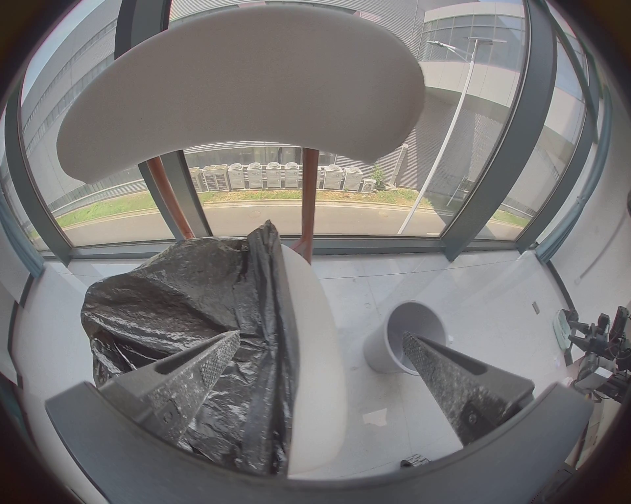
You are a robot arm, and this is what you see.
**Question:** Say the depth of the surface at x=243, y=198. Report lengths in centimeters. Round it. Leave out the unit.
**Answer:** 68

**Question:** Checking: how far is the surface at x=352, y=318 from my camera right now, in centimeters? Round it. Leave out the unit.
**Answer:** 68

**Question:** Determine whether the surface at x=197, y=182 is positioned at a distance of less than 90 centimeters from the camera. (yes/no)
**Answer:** Yes

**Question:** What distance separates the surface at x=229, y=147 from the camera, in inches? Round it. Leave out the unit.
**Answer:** 20

